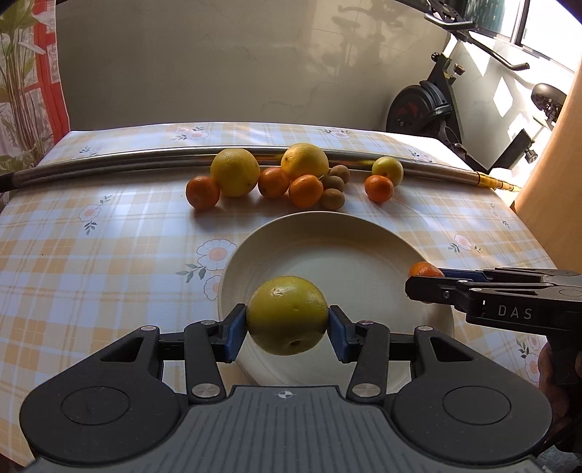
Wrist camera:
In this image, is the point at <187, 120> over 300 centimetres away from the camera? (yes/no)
no
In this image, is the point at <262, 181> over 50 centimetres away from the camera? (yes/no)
no
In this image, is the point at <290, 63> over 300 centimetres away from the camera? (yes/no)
no
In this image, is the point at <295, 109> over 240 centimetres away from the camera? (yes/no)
no
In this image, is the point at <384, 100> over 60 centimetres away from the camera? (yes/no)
yes
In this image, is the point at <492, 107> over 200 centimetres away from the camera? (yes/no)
no
